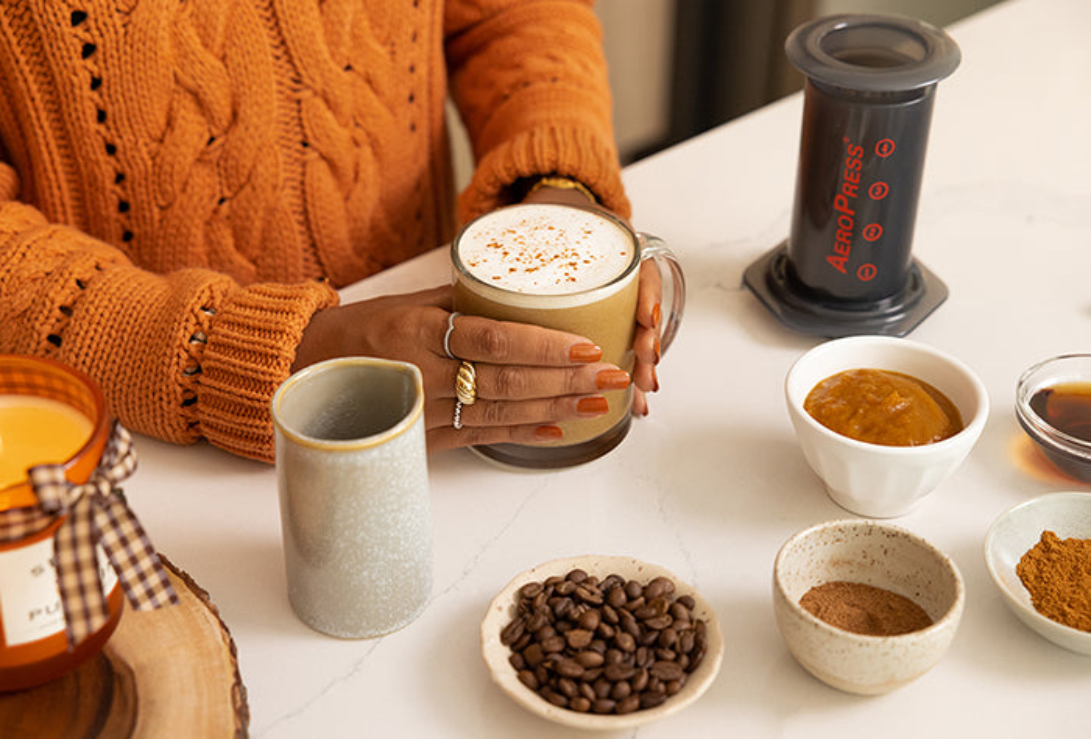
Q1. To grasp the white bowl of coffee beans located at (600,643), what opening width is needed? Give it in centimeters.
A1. Roughly 9.7 cm.

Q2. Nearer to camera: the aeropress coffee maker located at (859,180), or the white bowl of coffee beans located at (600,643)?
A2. The white bowl of coffee beans.

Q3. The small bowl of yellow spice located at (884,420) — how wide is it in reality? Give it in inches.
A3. Close to 3.4 in.

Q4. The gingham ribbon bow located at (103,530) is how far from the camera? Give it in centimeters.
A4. Close to 60.9 cm.

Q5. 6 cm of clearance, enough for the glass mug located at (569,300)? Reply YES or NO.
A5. NO

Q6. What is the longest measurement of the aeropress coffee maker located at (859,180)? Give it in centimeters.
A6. Roughly 16.1 cm.

